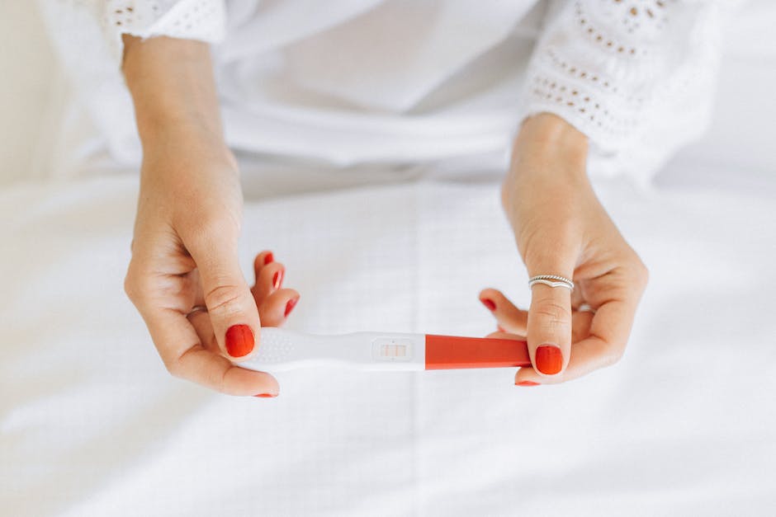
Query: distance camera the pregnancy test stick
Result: 50.3cm
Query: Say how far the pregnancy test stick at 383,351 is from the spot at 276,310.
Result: 5.6cm
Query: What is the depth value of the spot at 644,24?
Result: 55.4cm
